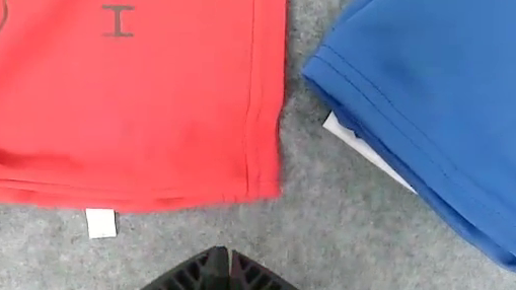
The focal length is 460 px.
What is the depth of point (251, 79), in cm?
24.1
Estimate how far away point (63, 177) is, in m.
0.24
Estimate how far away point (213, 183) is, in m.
0.24
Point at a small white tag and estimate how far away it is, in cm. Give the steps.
Location: (101, 222)
Endpoints: (87, 224), (118, 224)
Span in pixels = 118 - 87 = 31 px
True span: about 1.6 cm
Depth = focal length * true span / span in pixels = 460 * 1.6 / 31 = 23.7 cm
